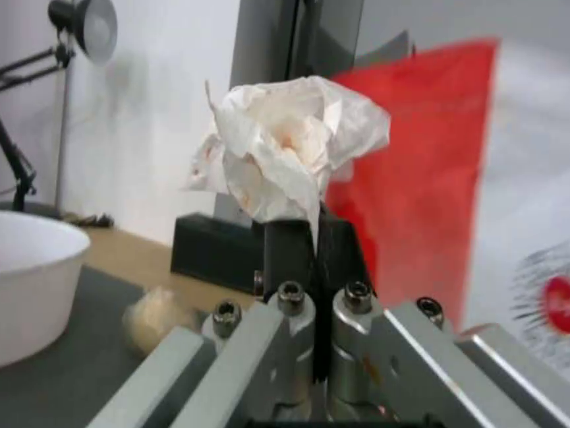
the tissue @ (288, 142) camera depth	13.5 cm
